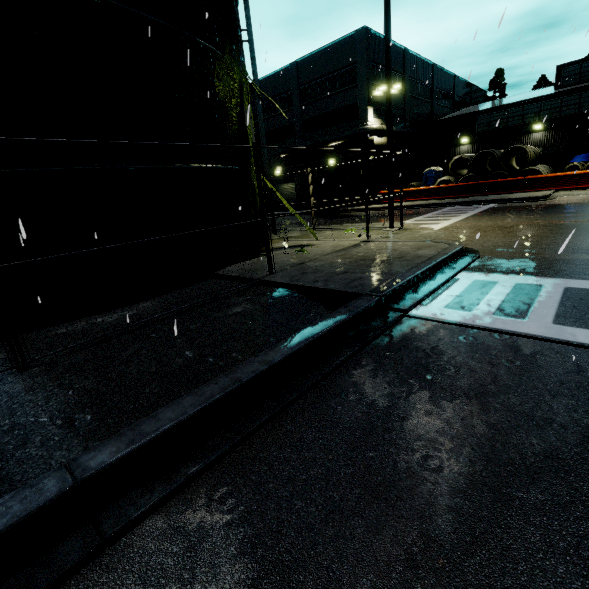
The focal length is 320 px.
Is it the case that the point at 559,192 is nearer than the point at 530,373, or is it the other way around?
the point at 530,373

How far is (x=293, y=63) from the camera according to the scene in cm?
3301

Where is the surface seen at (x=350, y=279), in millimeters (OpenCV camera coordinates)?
(1165, -318, 6694)

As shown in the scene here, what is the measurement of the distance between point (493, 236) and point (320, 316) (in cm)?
814

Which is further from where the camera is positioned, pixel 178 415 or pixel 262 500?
pixel 178 415

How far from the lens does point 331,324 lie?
450 cm

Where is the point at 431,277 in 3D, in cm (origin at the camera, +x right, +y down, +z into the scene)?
(292, -37, 689)

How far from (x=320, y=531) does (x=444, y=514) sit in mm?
812

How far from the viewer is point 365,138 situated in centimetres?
3034

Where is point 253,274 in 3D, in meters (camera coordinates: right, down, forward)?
(-1.04, -0.51, 8.10)

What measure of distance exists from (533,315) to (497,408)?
2.53m

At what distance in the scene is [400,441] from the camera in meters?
2.74

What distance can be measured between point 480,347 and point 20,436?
5.27 metres

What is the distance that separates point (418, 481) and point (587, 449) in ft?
4.37

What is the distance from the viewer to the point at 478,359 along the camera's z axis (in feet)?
12.5

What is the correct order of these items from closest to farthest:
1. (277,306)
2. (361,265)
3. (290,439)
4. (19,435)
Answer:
1. (290,439)
2. (19,435)
3. (277,306)
4. (361,265)

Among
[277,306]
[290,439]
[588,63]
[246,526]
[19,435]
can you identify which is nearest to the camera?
[246,526]

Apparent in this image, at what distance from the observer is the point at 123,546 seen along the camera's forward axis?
210cm

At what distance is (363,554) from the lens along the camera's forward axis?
1931 millimetres

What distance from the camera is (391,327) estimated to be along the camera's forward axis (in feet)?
16.0

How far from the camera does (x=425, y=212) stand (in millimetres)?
21053

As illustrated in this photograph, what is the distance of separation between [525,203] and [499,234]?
37.7ft

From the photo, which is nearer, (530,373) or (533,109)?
(530,373)
